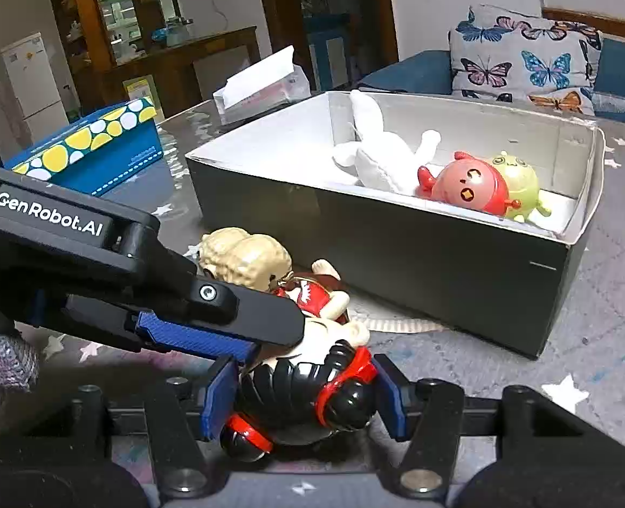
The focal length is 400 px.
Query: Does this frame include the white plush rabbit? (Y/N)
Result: Y
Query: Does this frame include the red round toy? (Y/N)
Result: Y
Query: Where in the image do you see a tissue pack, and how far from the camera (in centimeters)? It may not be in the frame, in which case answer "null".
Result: <260, 81>, 53.5 centimetres
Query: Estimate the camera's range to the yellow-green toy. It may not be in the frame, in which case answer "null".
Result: 24.1 centimetres
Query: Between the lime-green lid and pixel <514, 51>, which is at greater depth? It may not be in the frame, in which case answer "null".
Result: null
